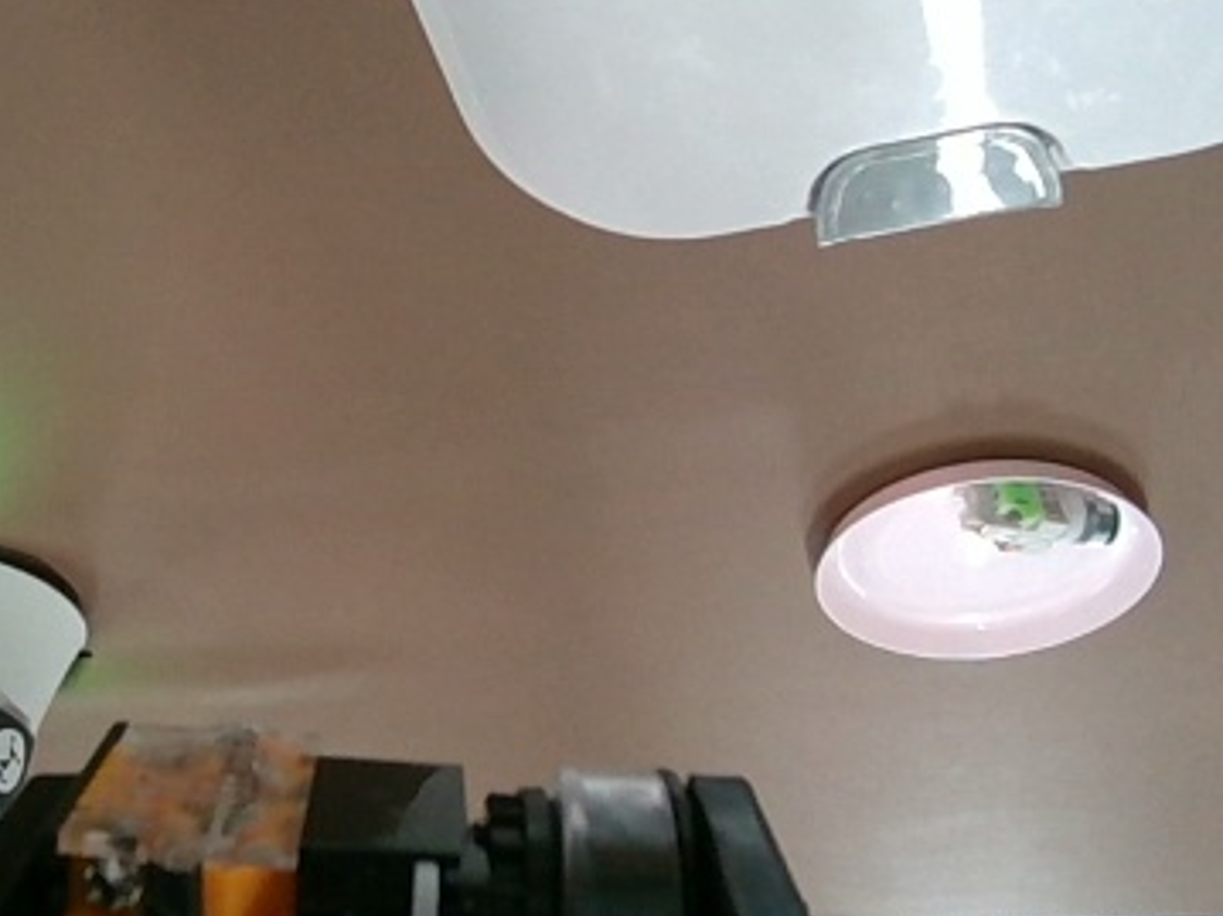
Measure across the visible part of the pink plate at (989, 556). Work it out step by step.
Real size ~ 18.3 cm
Edges: (819, 560), (1159, 560)
Size in the image = 1159 - 819 = 340 px
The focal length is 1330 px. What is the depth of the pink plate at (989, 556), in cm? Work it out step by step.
Depth = focal length * real size / size in the image = 1330 * 18.3 / 340 = 71.6 cm
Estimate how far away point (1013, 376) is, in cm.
63.6
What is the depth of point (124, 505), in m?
0.772
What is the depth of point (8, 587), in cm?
82.3
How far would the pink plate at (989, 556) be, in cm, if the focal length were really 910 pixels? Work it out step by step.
Depth = focal length * real size / size in the image = 910 * 18.3 / 340 = 49.0 cm
